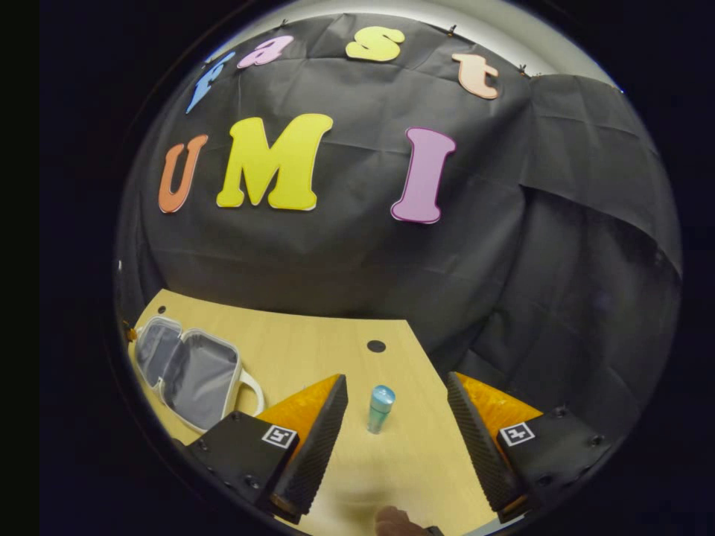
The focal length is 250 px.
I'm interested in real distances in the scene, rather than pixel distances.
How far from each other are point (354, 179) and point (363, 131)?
17.4 centimetres

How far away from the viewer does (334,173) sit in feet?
2.198

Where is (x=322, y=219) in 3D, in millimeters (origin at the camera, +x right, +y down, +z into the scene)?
(-105, -163, 715)

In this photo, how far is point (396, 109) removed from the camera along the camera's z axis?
0.603 m

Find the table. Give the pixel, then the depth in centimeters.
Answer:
(307, 350), 65.8 centimeters

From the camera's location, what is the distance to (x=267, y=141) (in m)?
0.611

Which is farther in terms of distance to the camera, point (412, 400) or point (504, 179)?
point (504, 179)

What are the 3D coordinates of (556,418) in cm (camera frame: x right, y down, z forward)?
(7.6, 6.6, 5.3)

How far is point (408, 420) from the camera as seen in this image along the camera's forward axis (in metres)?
0.453

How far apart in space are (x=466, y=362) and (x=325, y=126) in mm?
1293

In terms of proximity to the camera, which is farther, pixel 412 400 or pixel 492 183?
pixel 492 183

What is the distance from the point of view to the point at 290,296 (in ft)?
2.618

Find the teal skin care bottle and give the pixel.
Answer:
[380,409]

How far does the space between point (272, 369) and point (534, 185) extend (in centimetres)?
113.2

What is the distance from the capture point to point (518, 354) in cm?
80.7

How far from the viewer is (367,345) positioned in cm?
73.0

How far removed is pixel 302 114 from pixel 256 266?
1.809ft

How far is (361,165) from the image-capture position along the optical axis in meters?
0.668
